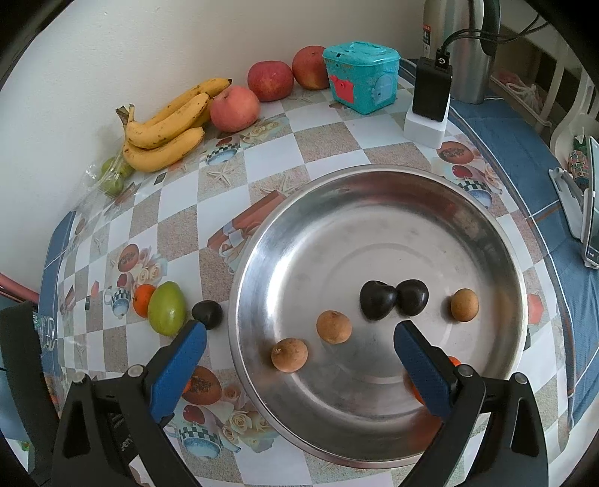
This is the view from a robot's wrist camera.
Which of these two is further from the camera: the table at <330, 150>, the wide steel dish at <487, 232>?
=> I think the table.
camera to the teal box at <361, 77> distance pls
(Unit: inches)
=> It's 7.7 in away.
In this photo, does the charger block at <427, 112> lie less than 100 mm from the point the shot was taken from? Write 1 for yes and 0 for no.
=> 0
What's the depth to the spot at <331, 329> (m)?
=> 0.153 m, roughly.
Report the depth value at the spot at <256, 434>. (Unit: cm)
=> 15.1 cm or so.
